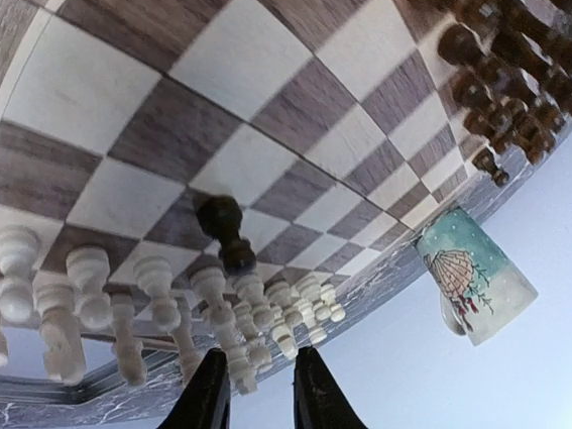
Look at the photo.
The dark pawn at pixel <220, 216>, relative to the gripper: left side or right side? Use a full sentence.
With respect to the fingers, the dark pawn at pixel <220, 216> is located on the left.
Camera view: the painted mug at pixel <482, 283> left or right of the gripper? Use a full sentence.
To reach the painted mug at pixel <482, 283>, the hand has to go right.
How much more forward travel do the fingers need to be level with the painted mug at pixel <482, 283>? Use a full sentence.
The axial distance from the jaws to the painted mug at pixel <482, 283> is 158 millimetres.
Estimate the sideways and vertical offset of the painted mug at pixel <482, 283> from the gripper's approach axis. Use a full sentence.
To line the gripper up with the painted mug at pixel <482, 283> in its own frame, it should move 221 millimetres to the right and 124 millimetres down.
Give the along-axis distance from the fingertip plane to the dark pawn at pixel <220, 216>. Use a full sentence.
The forward offset of the dark pawn at pixel <220, 216> from the gripper's fingertips along the gripper's pointing direction is 40 millimetres.
